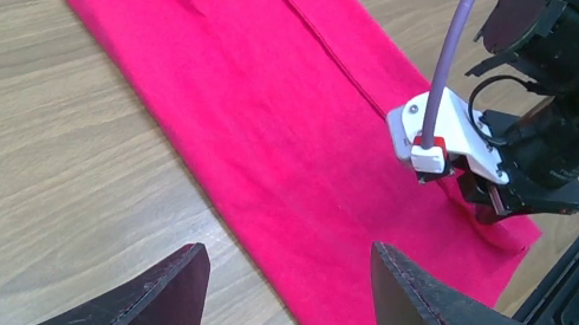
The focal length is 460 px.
**Compute the distance along the gripper's forward axis from the finger tips to the t-shirt located at x=262, y=69. [inches] Leave out the unit.**
10.7

